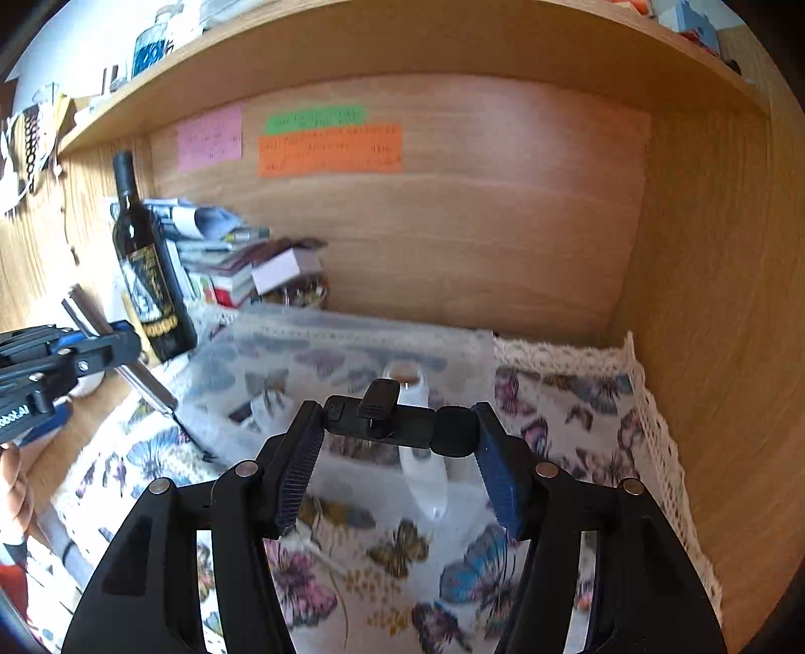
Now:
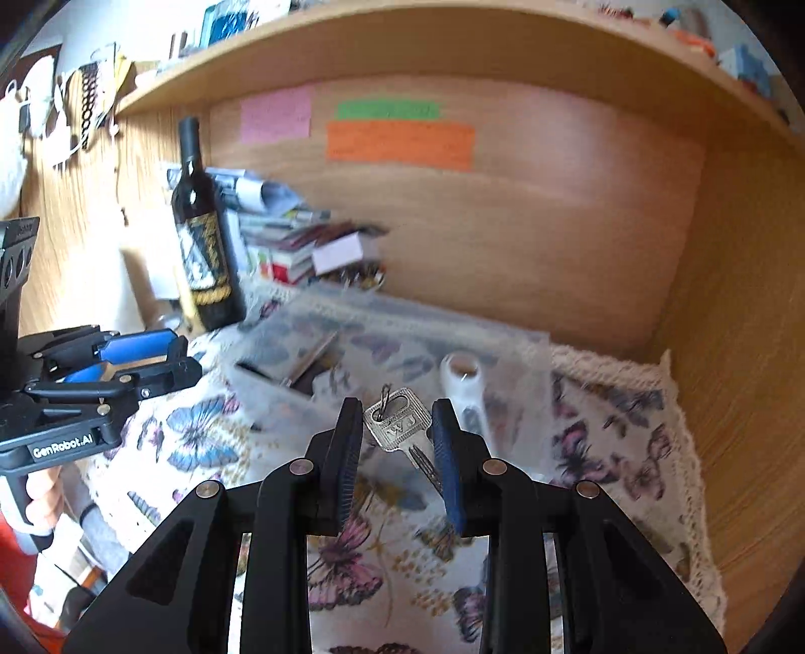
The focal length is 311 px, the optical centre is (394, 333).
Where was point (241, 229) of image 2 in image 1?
[181, 257]
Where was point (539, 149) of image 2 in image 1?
[470, 140]
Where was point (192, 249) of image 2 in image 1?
[136, 283]
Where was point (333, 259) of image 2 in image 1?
[273, 277]
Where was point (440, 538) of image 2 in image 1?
[392, 555]
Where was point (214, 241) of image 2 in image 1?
[155, 273]
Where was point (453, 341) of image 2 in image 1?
[397, 349]
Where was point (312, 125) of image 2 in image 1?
[244, 143]
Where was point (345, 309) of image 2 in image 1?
[288, 327]
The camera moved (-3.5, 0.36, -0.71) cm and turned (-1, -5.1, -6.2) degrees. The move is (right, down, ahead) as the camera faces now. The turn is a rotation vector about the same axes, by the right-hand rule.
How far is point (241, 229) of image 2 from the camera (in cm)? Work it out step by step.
In image 1: (181, 257)
Lens distortion: too large to triangulate
Depth by eye ≈ 34.7 cm
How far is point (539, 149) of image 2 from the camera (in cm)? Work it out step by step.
In image 1: (470, 140)
Lens distortion: too large to triangulate
Depth by eye ≈ 29.3 cm
